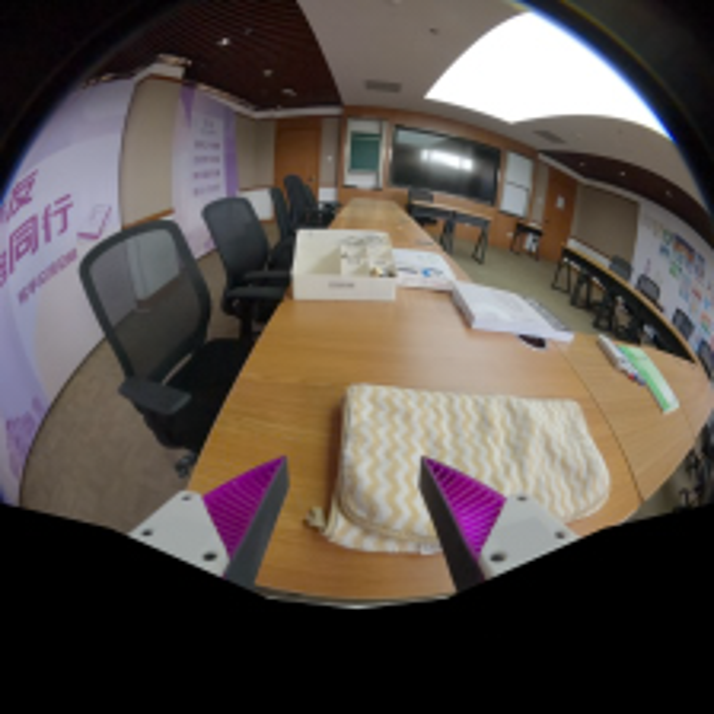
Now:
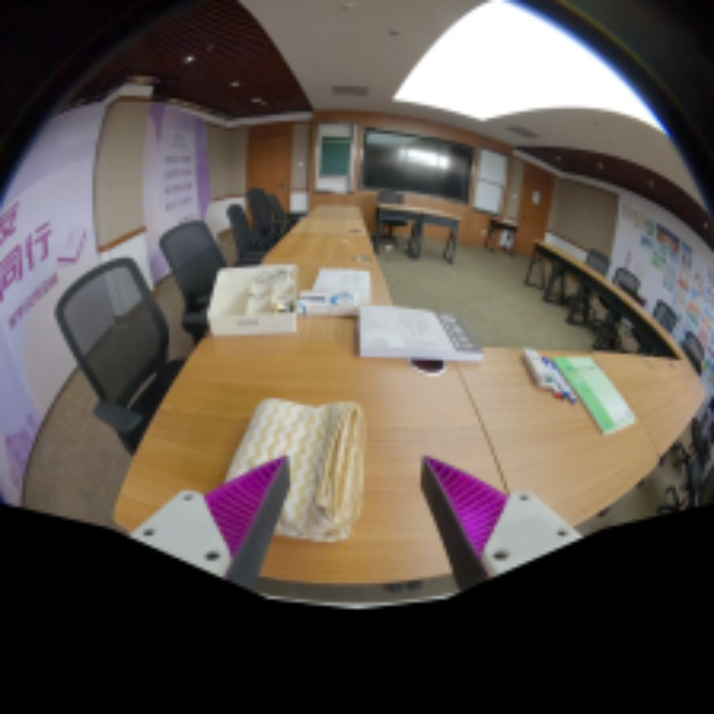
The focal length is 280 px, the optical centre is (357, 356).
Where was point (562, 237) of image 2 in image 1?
[585, 243]
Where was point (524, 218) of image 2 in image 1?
[548, 222]
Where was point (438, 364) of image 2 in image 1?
[540, 342]
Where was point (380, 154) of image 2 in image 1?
[409, 153]
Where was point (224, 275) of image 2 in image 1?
[304, 235]
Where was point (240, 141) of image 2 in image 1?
[268, 133]
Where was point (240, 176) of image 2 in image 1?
[268, 168]
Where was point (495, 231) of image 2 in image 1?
[521, 234]
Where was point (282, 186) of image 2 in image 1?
[310, 179]
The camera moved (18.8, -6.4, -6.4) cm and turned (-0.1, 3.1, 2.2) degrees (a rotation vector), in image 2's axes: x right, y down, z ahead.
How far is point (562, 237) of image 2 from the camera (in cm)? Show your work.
Match in image 1: (585, 243)
Lens distortion: too large to triangulate
Depth: about 501.1 cm
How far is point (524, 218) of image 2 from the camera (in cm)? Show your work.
Match in image 1: (548, 222)
Lens distortion: too large to triangulate
Depth: about 525.6 cm
